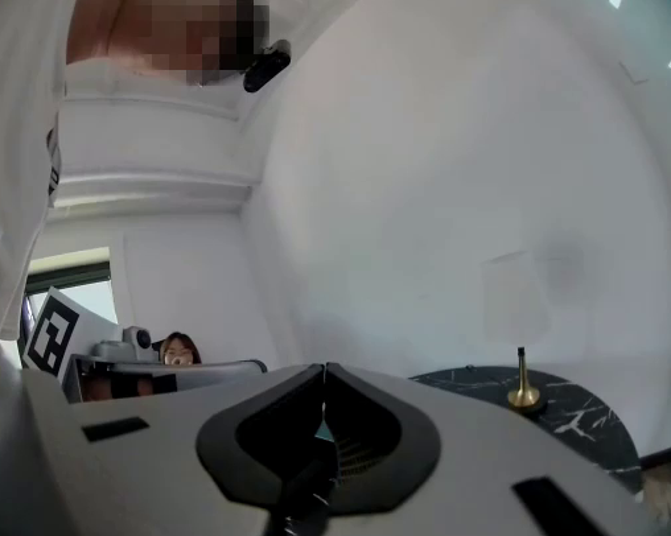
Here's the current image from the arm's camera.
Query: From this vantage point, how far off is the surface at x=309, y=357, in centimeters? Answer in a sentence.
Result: From the viewpoint of this photo, the surface at x=309, y=357 is 126.6cm away.
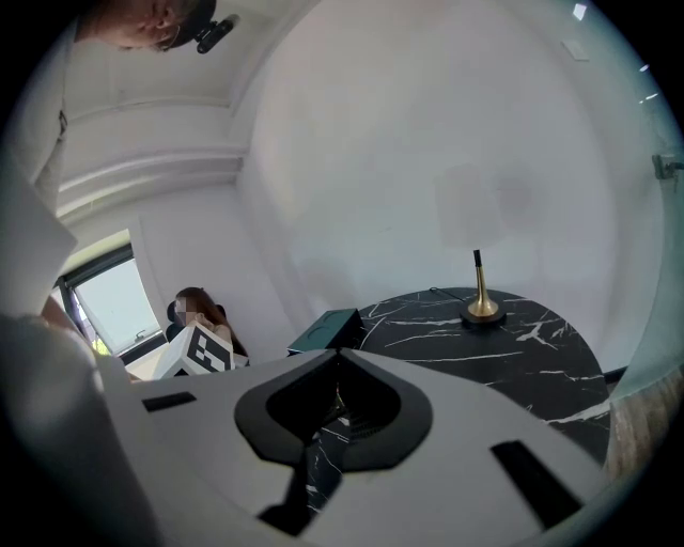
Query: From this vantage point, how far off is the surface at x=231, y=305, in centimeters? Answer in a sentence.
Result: From the viewpoint of this photo, the surface at x=231, y=305 is 132.3cm away.
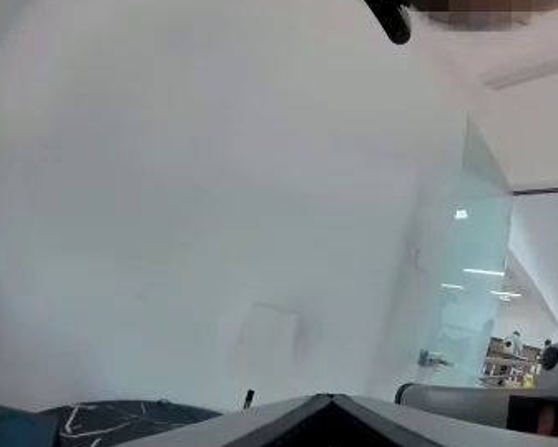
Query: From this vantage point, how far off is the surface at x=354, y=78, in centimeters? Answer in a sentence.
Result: From the viewpoint of this photo, the surface at x=354, y=78 is 95.0cm away.
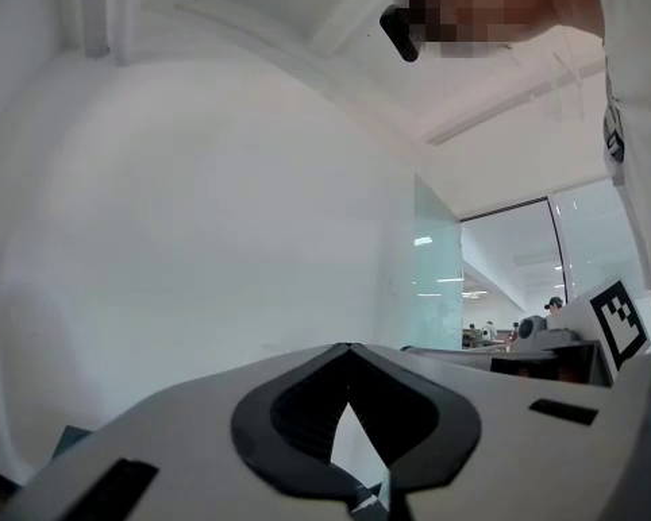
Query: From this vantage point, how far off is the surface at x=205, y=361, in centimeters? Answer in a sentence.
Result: From the viewpoint of this photo, the surface at x=205, y=361 is 65.5cm away.
